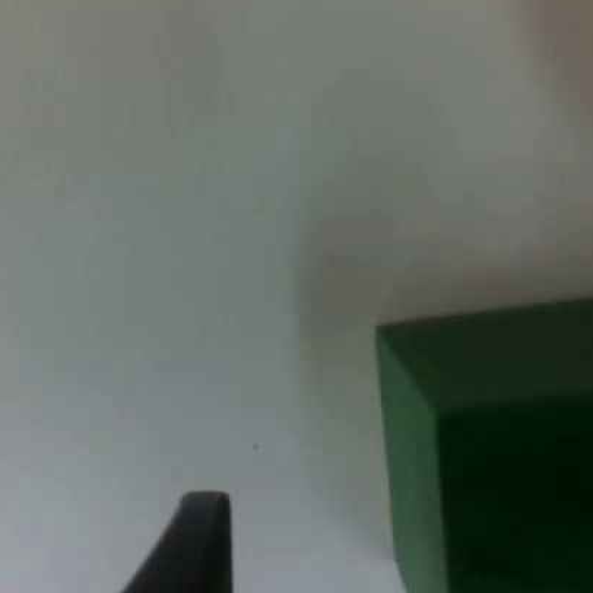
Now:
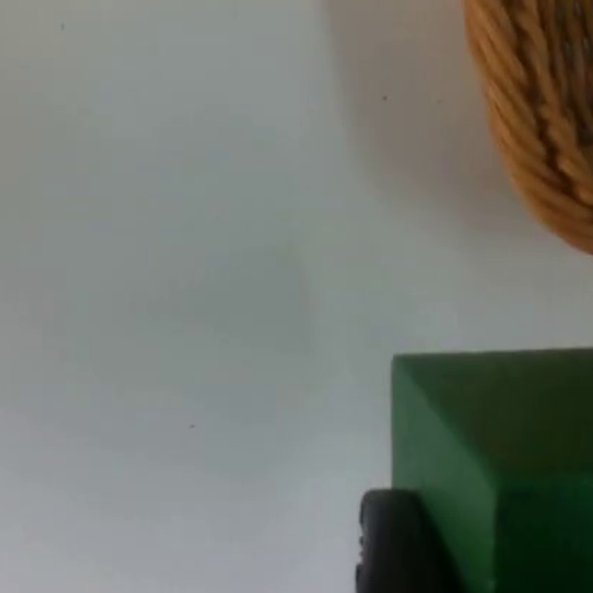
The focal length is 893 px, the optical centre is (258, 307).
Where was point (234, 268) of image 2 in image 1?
[314, 219]
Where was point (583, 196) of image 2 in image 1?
out of view
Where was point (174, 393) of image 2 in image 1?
[229, 403]
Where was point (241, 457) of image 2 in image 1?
[327, 489]
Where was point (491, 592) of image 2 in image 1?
on the gripper
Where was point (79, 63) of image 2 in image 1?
out of view
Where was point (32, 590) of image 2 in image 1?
out of view
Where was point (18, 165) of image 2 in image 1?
out of view
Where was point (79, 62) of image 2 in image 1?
out of view
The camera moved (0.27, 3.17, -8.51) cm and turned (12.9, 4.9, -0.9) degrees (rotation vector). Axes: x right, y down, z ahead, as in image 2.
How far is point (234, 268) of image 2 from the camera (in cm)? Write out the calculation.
Same point in image 1: (314, 219)
Lens distortion: small
With the camera's turn undone = (314, 219) rotated by (-12.9, -4.9, 0.9) degrees = (237, 421)
Disparity in y = 421 − 268 = 153 px
Pixels from centre = 421 − 307 = 114 px
Depth = (focal length × move down − pixels from centre × move ahead) / disparity = (893 × 3.17 − 114 × (-8.51)) / 153 = (2830.81 − (-970.14)) / 153 = 3800.95 / 153 = 24.8 cm
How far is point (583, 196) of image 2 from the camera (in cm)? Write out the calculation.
Same point in image 1: out of view, so can't triangulate
Estimated depth ≈ 19.1 cm
